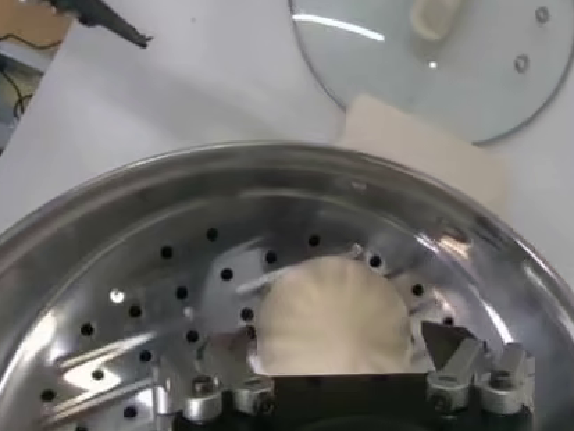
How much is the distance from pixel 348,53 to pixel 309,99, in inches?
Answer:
2.2
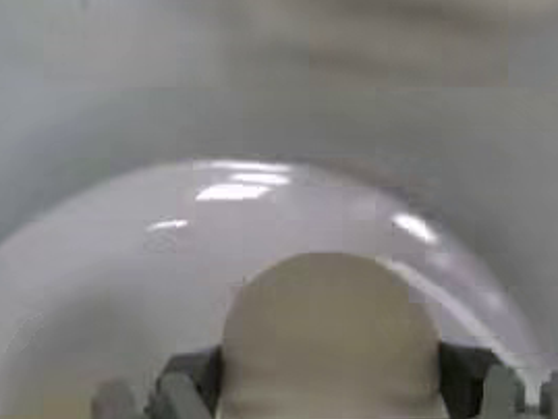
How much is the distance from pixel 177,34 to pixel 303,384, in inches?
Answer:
8.6
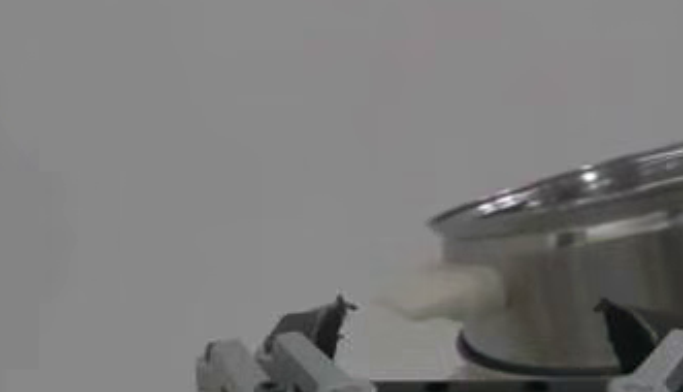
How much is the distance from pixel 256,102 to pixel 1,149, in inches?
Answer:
8.0
